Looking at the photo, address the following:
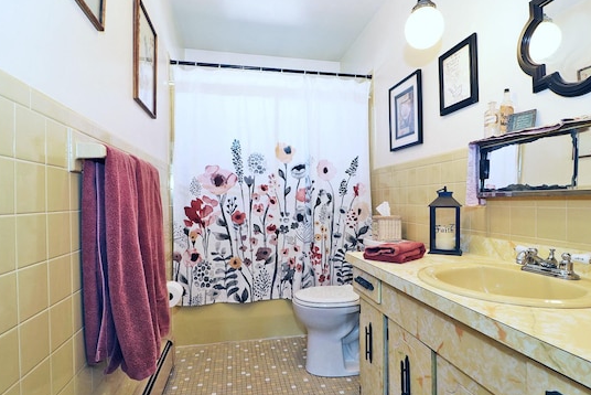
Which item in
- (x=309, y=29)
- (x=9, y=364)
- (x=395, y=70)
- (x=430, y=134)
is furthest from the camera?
(x=309, y=29)

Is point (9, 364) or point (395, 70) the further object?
point (395, 70)

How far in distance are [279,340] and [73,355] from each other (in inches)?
64.9

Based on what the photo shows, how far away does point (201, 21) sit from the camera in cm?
243

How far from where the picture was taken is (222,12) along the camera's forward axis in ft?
7.60

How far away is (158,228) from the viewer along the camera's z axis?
1.27 m

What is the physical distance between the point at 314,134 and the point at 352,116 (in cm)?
33

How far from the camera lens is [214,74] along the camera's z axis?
2.17 metres

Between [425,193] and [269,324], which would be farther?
[269,324]

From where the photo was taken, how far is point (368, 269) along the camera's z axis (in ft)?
4.23

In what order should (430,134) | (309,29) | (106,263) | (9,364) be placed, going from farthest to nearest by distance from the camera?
1. (309,29)
2. (430,134)
3. (106,263)
4. (9,364)

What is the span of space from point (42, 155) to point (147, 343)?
0.60m

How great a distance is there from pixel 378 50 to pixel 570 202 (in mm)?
1713

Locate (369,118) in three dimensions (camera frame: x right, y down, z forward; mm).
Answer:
(592, -623, 2464)

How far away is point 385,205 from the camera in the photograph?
1.99 meters

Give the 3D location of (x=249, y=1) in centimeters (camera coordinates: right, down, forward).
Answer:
(-32, -136, 220)

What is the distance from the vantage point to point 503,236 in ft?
4.18

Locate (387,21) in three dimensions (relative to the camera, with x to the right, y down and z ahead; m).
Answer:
(0.64, -1.21, 2.16)

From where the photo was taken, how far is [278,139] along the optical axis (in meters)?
2.25

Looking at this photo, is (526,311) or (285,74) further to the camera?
(285,74)

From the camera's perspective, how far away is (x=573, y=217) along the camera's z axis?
1.01m

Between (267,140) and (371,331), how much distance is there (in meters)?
1.44

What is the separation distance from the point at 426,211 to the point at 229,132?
138 cm
